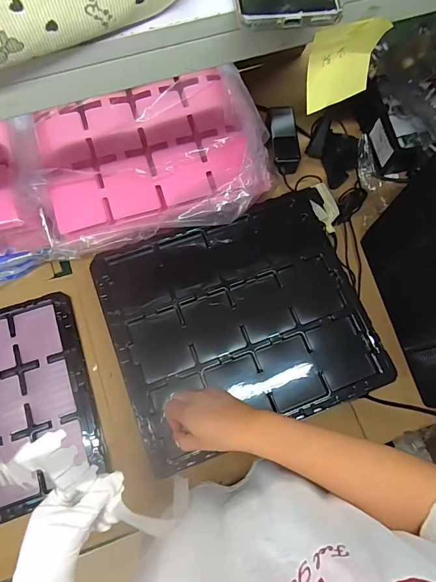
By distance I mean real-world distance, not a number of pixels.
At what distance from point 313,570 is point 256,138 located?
0.531 m

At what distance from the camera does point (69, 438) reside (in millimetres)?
613

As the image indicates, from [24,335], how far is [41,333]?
0.031m

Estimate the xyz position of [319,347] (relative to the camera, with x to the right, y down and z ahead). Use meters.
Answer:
(0.151, 0.085, 0.553)

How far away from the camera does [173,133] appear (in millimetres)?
578

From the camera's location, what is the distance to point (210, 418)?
0.459 m

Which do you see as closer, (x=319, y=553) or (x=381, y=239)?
(x=319, y=553)

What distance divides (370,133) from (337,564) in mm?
732

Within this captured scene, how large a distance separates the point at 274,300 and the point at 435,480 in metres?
0.299

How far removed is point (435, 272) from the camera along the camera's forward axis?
1.743ft

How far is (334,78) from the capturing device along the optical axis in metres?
0.366

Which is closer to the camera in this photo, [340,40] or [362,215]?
[340,40]

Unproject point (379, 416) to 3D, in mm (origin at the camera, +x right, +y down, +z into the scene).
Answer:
(272, 212, 624)

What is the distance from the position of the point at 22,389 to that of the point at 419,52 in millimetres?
888

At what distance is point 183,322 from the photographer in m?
0.560

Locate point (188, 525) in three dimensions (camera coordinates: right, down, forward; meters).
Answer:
(-0.033, 0.264, 0.419)

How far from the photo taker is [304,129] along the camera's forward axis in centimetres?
78.3

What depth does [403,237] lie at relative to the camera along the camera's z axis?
23.20 inches

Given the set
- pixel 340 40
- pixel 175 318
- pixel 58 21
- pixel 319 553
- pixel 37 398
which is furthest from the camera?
pixel 37 398

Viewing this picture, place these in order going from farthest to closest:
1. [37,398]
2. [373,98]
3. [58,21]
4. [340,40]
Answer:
[373,98] → [37,398] → [340,40] → [58,21]

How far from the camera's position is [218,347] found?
0.556 metres

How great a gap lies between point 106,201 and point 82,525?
0.413 metres

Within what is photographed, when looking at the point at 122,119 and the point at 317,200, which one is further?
the point at 317,200
